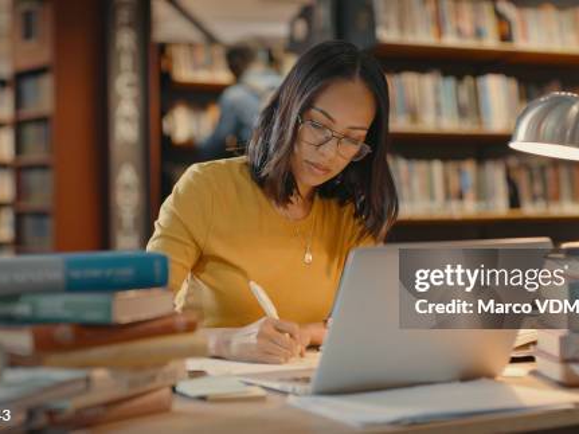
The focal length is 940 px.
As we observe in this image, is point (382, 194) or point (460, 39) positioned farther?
point (460, 39)

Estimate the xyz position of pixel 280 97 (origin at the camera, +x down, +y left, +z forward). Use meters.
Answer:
(-0.25, 0.02, 1.95)

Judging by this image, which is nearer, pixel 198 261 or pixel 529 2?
pixel 198 261

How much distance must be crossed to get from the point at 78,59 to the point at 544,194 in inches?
109

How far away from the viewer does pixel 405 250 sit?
1.22 meters

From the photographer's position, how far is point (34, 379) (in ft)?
3.40

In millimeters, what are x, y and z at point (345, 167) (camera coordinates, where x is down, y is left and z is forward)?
(-111, -126, 2092)

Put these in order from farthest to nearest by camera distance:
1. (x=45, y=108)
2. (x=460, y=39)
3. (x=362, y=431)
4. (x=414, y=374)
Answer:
(x=45, y=108)
(x=460, y=39)
(x=414, y=374)
(x=362, y=431)

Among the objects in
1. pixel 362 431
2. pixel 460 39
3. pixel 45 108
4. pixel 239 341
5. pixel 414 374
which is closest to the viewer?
pixel 362 431

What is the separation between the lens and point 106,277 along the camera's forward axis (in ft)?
3.69

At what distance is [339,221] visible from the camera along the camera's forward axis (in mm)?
2112

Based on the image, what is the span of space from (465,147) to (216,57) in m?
1.96

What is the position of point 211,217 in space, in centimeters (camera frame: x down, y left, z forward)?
(0, 16, 195)

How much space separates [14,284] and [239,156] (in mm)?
1088

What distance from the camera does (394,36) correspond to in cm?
388

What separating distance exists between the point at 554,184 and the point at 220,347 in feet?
9.99

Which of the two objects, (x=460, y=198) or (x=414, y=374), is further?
(x=460, y=198)

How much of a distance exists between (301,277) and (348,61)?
1.53 feet

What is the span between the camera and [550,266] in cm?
139

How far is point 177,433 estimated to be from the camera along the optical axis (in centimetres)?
107

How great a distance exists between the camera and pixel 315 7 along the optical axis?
4327 mm

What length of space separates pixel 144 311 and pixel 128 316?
0.09ft

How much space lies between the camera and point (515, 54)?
13.9 feet
